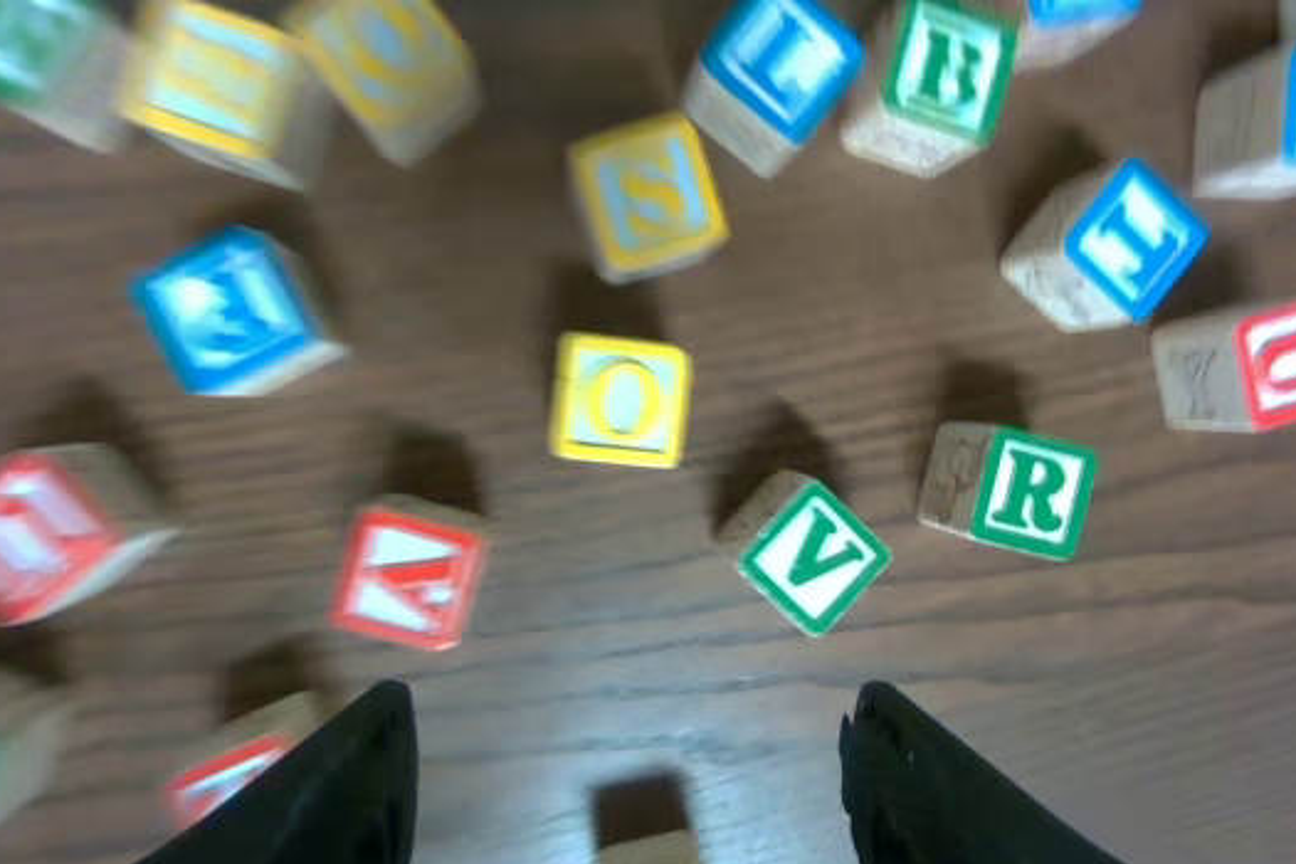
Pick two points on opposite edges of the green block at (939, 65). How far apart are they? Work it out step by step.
Actual size ≈ 3.0 cm
Endpoints: (893, 51), (1007, 85)
Size in pixels = sqrt((1007 - 893)^2 + (85 - 51)^2) = 119 px
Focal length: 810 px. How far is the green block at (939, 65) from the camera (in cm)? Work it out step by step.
Depth = focal length * actual size / size in pixels = 810 * 3.0 / 119 = 20.4 cm
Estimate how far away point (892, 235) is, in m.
0.228
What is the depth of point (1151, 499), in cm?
24.0
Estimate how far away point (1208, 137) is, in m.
0.229
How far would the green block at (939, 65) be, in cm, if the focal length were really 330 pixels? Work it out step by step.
Depth = focal length * actual size / size in pixels = 330 * 3.0 / 119 = 8.3 cm
